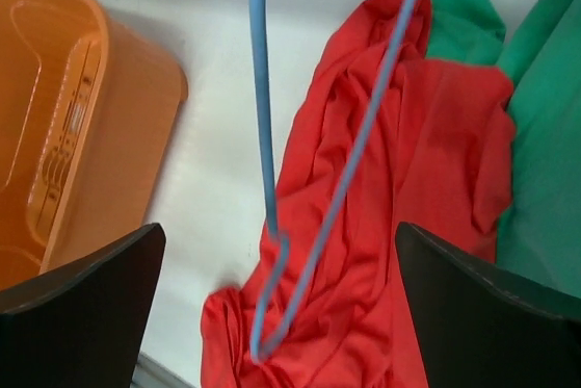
Q: If you kept only the pixel columns with index above width / 2, would the part of the green cloth at (558, 55) still be visible?
A: Yes.
Q: Which way, left or right, should you tell someone standing behind the camera and facing the same way to turn so the green garment at (466, 28) is straight ahead?
A: Right.
